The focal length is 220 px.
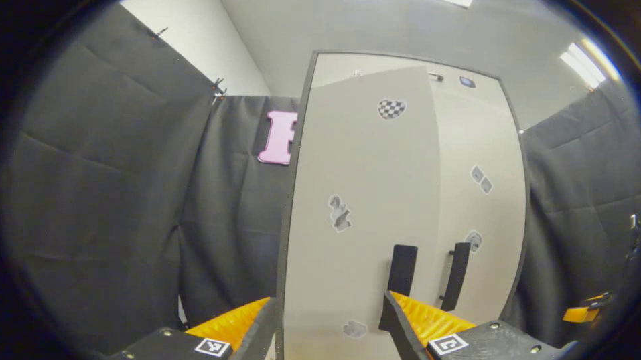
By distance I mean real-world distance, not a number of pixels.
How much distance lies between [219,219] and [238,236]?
0.131 metres

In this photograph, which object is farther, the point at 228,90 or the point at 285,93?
the point at 285,93

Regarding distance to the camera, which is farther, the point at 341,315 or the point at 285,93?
the point at 285,93

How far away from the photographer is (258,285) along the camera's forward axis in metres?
0.813

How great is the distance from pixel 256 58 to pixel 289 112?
5.442 feet

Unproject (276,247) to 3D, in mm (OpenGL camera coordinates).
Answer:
(-197, -336, -890)

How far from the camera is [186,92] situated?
35.54 inches

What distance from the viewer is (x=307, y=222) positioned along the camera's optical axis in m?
0.396

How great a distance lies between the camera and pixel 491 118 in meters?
0.373

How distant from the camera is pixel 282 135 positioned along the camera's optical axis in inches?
42.84

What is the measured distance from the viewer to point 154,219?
27.60 inches

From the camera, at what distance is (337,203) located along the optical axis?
385 mm

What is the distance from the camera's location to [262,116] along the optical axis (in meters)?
1.129

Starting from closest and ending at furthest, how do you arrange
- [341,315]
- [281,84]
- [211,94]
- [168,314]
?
1. [341,315]
2. [168,314]
3. [211,94]
4. [281,84]

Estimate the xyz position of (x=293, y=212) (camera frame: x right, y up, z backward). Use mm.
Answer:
(-53, -71, -408)

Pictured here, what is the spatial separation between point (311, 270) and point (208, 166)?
865 mm

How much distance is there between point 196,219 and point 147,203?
0.864 feet

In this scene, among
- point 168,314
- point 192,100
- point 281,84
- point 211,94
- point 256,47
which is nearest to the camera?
point 168,314

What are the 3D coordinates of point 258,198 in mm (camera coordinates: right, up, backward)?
(-289, -96, -970)

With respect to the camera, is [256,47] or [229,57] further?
[256,47]

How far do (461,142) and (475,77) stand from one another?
10.24 inches

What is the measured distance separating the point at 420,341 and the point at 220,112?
4.414 ft

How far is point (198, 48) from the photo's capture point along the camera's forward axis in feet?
3.824
